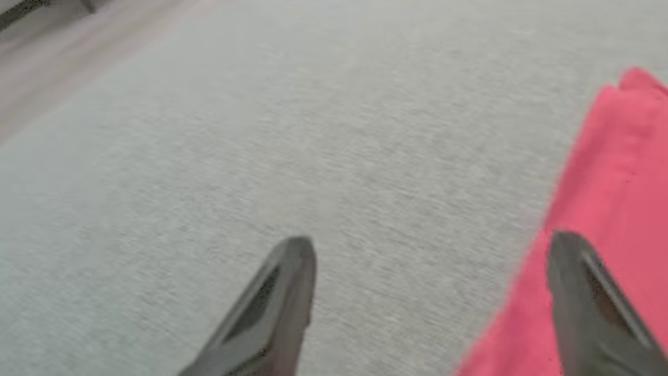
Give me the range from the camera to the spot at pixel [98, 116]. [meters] I'd say 0.421 meters.
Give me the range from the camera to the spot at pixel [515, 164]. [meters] I'd say 0.226 meters.
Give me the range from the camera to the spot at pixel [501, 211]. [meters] I'd say 0.211 meters.
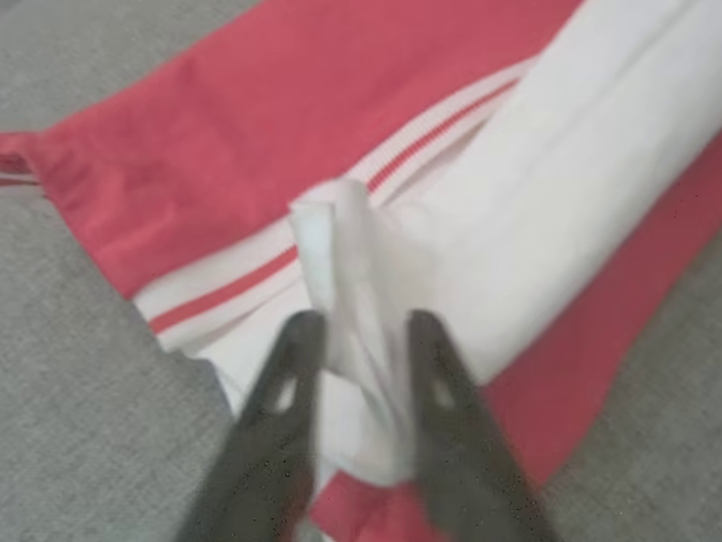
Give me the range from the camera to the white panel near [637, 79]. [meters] I'd say 0.130 meters.
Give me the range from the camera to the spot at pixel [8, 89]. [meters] I'd say 0.237 meters.
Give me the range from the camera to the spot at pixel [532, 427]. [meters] I'd say 0.132 meters.
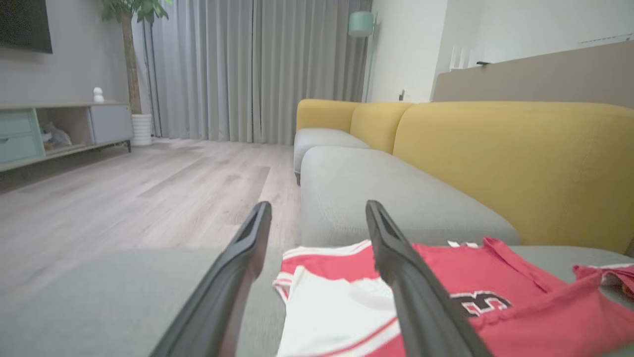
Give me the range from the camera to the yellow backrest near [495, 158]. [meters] I'd say 0.790 meters.
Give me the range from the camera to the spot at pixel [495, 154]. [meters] I'd say 0.787 meters.
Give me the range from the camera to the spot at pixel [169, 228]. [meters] I'd say 1.126 meters.
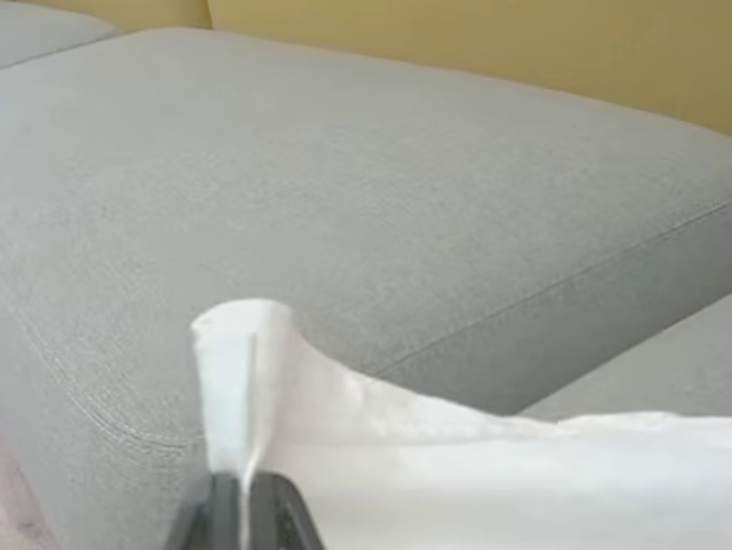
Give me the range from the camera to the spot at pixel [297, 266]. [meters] I'd say 0.523 meters.
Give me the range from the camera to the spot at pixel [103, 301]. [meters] I'd say 0.530 meters.
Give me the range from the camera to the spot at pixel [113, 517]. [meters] I'd say 0.430 meters.
